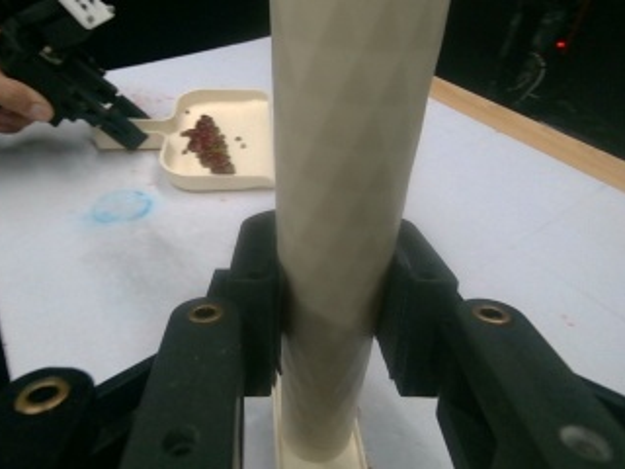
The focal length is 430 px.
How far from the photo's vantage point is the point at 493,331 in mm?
68

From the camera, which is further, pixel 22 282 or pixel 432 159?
pixel 432 159

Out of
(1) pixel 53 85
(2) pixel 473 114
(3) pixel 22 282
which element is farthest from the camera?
(2) pixel 473 114

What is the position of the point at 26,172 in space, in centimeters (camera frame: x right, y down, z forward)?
(-26.7, -5.8, 38.1)

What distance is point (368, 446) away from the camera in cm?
21.2

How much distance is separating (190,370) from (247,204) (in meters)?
0.314

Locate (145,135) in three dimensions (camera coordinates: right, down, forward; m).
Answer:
(-0.162, -0.096, 0.403)

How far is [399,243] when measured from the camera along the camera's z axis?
91 millimetres

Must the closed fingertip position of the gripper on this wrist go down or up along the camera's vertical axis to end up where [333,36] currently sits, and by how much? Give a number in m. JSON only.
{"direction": "up", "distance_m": 0.033}

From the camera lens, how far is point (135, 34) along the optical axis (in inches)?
41.33

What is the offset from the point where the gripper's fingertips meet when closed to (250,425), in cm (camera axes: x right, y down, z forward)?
(-3.6, 9.5, 11.2)

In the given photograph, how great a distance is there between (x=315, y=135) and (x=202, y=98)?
0.458m

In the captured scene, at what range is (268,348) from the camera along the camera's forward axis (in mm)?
80

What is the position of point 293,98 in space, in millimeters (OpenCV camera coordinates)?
(-3, -21, 65)

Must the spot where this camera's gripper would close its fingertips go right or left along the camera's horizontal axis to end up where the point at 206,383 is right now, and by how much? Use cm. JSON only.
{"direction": "left", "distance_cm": 1.7}

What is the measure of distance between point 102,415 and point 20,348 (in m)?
0.244

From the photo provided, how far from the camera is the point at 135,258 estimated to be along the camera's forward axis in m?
0.310

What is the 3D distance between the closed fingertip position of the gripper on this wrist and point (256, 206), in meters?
0.257

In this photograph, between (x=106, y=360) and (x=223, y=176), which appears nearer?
(x=106, y=360)

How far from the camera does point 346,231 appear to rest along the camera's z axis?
0.075 m

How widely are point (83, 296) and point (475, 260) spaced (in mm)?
285

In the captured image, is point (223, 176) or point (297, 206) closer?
point (297, 206)

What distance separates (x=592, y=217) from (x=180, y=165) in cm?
37.0

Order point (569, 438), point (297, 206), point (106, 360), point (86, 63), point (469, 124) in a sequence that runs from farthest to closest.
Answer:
point (469, 124) → point (86, 63) → point (106, 360) → point (297, 206) → point (569, 438)

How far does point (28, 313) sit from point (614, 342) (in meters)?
0.381

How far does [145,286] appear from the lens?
29.2 cm

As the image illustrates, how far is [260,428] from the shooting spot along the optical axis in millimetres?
223
